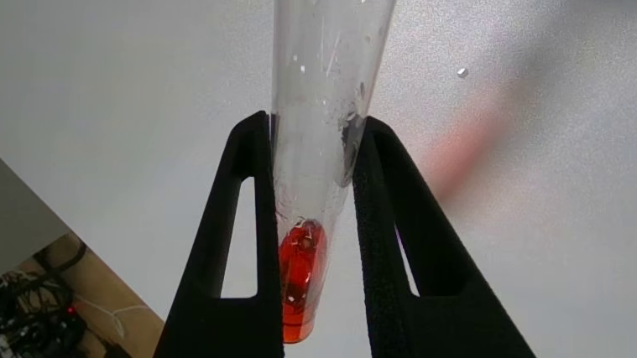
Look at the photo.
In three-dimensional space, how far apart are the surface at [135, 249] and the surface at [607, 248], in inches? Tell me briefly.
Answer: The surface at [607, 248] lies at a distance from the surface at [135, 249] of about 12.1 inches.
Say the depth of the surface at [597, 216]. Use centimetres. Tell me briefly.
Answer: From where the picture was taken, the surface at [597, 216] is about 20.8 centimetres away.
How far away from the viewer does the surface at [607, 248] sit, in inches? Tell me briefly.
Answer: Relative to the camera, the surface at [607, 248] sits at a depth of 8.3 inches.
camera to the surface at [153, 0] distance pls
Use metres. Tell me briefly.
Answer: Relative to the camera, the surface at [153, 0] sits at a depth of 0.277 metres.
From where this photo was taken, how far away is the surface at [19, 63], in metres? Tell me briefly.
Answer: The estimated depth of the surface at [19, 63] from the camera is 0.370 metres.
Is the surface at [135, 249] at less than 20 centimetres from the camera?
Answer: No
